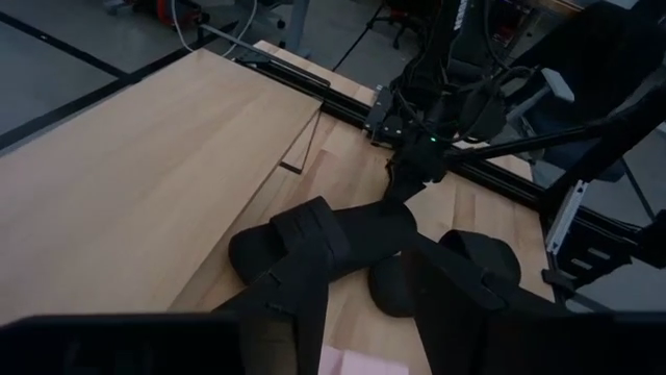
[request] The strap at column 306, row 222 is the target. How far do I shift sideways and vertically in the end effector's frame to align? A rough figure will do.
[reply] The alignment correction needed for the strap at column 306, row 222 in the gripper frame is 5 cm to the left and 14 cm down.
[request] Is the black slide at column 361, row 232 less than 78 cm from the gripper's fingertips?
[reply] Yes.
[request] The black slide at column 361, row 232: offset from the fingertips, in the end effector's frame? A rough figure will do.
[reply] Go 3 cm to the right, 17 cm down and 35 cm forward.
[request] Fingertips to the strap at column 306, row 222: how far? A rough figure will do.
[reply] 34 cm from the fingertips.
